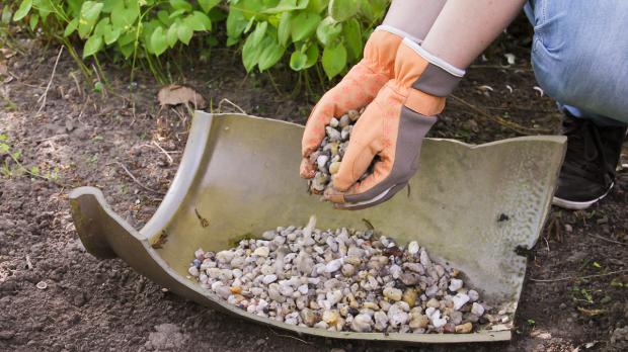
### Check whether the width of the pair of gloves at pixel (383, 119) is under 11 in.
yes

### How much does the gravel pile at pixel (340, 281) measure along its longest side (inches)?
roughly 14.3 in

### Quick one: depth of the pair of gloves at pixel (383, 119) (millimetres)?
roughly 1279 mm

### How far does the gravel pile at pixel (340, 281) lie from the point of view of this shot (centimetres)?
roughly 138.8 cm

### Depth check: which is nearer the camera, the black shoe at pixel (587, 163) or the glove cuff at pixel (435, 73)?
the glove cuff

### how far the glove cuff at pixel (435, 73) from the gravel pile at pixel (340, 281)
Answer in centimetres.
roughly 29.2 cm

